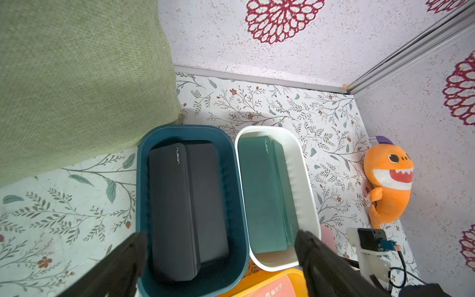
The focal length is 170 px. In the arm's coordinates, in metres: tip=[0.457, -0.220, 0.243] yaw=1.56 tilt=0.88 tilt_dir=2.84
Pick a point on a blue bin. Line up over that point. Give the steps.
Blue bin: at (140, 192)
Spot straight below the gripper: (187, 223)
Error right in the image ≈ -0.070 m
Error up in the image ≈ 0.040 m
Image right, in the arm's axes = (cos(yaw), sin(yaw)) = (cos(1.56), sin(1.56)) = (0.011, 1.000)
Image up, in the arm's axes = (-sin(yaw), cos(yaw)) = (-1.000, 0.011)
Move = error right × image right + error up × image up = -0.070 × (0.011, 1.000) + 0.040 × (-1.000, 0.011) = (-0.041, -0.070) m
Goal = tip + move = (0.457, -0.220) + (-0.041, -0.070) = (0.416, -0.290) m
Distance to move = √((-0.041)² + (-0.070)²) = 0.081 m
Lined up already (within 0.02 m)? 0.081 ≥ 0.02, so no
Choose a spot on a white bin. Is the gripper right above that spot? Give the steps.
White bin: at (305, 185)
Spot straight below the gripper: (187, 223)
Error right in the image ≈ 0.238 m
Error up in the image ≈ 0.066 m
Image right, in the arm's axes = (cos(yaw), sin(yaw)) = (cos(1.56), sin(1.56)) = (0.011, 1.000)
Image up, in the arm's axes = (-sin(yaw), cos(yaw)) = (-1.000, 0.011)
Move = error right × image right + error up × image up = 0.238 × (0.011, 1.000) + 0.066 × (-1.000, 0.011) = (-0.063, 0.239) m
Goal = tip + move = (0.457, -0.220) + (-0.063, 0.239) = (0.394, 0.019) m
Distance to move = √((-0.063)² + 0.239²) = 0.247 m
Lined up (within 0.02 m)? 0.247 ≥ 0.02, so no
